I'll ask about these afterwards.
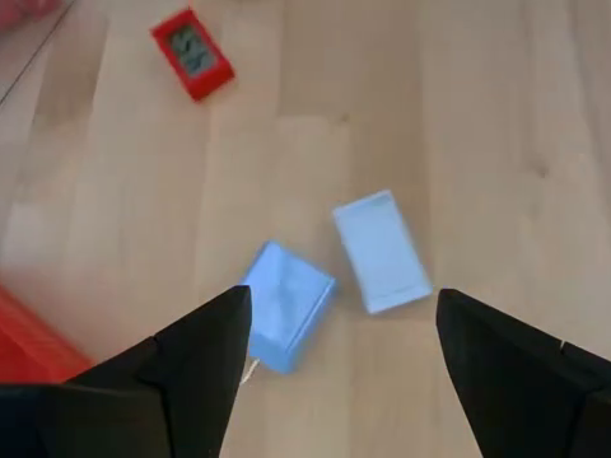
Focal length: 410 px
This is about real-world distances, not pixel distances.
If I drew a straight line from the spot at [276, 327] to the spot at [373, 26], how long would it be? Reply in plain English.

Measured in 3D, the distance from the spot at [276, 327] to the spot at [373, 26] is 213 mm.

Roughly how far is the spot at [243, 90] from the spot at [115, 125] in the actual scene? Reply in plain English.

Straight-line distance, the spot at [243, 90] to the spot at [115, 125]: 96 mm.

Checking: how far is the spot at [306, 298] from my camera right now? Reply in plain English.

The spot at [306, 298] appears at a camera distance of 208 mm.

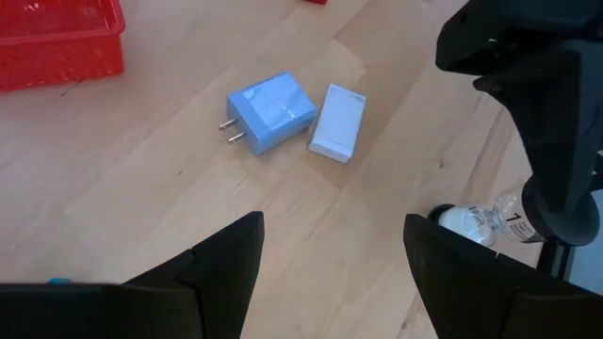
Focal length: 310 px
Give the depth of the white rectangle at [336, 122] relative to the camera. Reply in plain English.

The estimated depth of the white rectangle at [336, 122] from the camera is 255 mm.

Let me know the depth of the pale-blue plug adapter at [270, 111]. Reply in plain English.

The photo places the pale-blue plug adapter at [270, 111] at a depth of 228 mm.

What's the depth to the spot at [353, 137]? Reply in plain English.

The z-distance from the camera to the spot at [353, 137] is 255 mm.

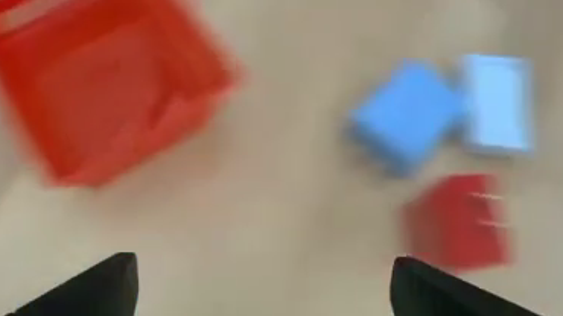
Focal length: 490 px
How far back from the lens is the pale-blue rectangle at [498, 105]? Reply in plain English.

Seen from the camera, the pale-blue rectangle at [498, 105] lies at a depth of 321 mm.

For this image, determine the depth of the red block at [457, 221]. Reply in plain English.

The red block at [457, 221] appears at a camera distance of 246 mm.

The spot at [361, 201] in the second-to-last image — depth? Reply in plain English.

The distance between the lens and the spot at [361, 201] in the second-to-last image is 254 mm.

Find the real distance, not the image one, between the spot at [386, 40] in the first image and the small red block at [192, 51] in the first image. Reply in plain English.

The distance from the spot at [386, 40] in the first image to the small red block at [192, 51] in the first image is 133 mm.

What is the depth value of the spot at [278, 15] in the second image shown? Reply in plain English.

The distance from the camera to the spot at [278, 15] in the second image shown is 300 mm.

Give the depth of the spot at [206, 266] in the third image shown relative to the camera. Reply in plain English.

The camera is separated from the spot at [206, 266] in the third image shown by 277 mm.

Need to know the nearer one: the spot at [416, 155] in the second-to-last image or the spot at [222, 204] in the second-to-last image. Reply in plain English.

Between the spot at [222, 204] in the second-to-last image and the spot at [416, 155] in the second-to-last image, the nearer to the camera turns out to be the spot at [222, 204] in the second-to-last image.

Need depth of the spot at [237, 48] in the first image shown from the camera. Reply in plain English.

Seen from the camera, the spot at [237, 48] in the first image shown lies at a depth of 296 mm.

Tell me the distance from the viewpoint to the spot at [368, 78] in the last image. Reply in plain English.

Seen from the camera, the spot at [368, 78] in the last image lies at a depth of 336 mm.

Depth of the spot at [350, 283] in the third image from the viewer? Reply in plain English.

From where the picture was taken, the spot at [350, 283] in the third image is about 284 mm away.

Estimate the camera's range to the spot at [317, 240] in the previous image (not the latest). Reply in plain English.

The photo places the spot at [317, 240] in the previous image (not the latest) at a depth of 233 mm.

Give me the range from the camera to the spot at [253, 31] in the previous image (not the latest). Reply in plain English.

From where the picture was taken, the spot at [253, 31] in the previous image (not the latest) is about 285 mm away.

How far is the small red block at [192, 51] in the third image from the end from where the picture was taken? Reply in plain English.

From where the picture was taken, the small red block at [192, 51] in the third image from the end is about 287 mm away.

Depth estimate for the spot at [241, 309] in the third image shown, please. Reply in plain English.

The estimated depth of the spot at [241, 309] in the third image shown from the camera is 270 mm.

